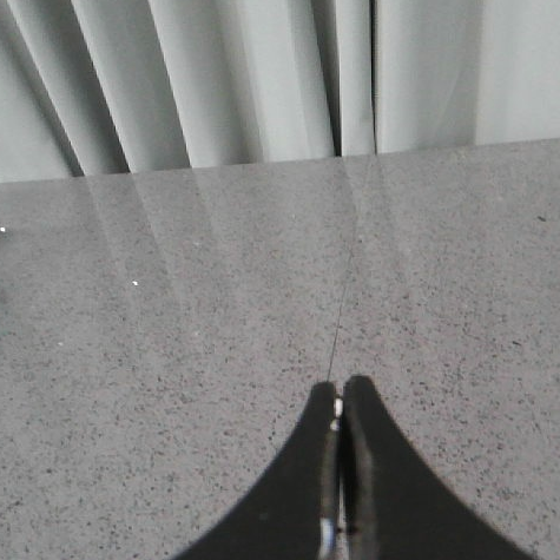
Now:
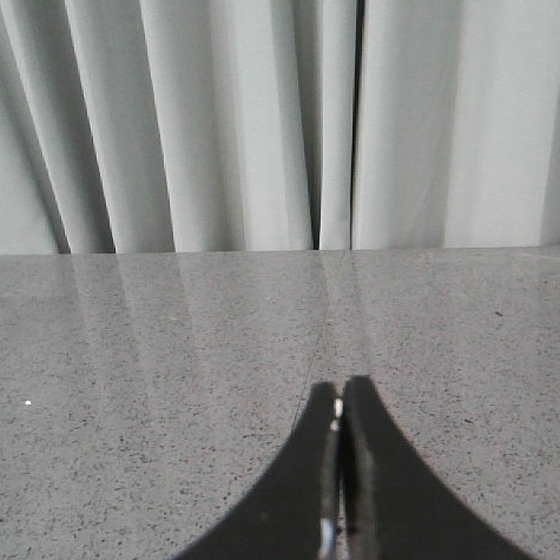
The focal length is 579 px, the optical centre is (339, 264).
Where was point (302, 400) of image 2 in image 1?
[338, 329]
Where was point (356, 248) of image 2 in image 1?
[382, 151]
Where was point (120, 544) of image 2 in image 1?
[170, 491]
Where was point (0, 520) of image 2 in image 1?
[49, 471]
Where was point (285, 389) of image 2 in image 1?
[321, 317]
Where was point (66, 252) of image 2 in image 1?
[80, 175]
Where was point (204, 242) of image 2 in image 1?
[220, 156]
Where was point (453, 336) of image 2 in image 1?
[493, 248]
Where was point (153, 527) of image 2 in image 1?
[201, 472]
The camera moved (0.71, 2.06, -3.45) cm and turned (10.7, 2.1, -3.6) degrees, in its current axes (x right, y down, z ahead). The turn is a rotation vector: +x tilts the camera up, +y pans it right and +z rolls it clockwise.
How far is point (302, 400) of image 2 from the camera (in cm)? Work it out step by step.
Same point in image 1: (338, 329)
Lens distortion: small
With the camera's turn undone = (338, 329) rotated by (-10.7, -2.1, 3.6) degrees = (309, 441)
Disparity in y = 441 - 400 = 41 px
Pixels from centre = 441 - 264 = 177 px
Depth = (focal length · move down - pixels from centre · move ahead) / disparity = (579 · 2.06 - 177 · (-3.45)) / 41 = (1192.74 - (-610.65)) / 41 = 1803.39 / 41 = 44.0 cm
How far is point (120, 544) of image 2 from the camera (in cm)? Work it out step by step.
Same point in image 1: (170, 491)
Lens distortion: small
With the camera's turn undone = (170, 491) rotated by (-10.7, -2.1, 3.6) degrees = (110, 618)
Disparity in y = 618 - 544 = 74 px
Pixels from centre = 618 - 264 = 354 px
Depth = (focal length · move down - pixels from centre · move ahead) / disparity = (579 · 2.06 - 354 · (-3.45)) / 74 = (1192.74 - (-1221.3)) / 74 = 2414.04 / 74 = 32.6 cm
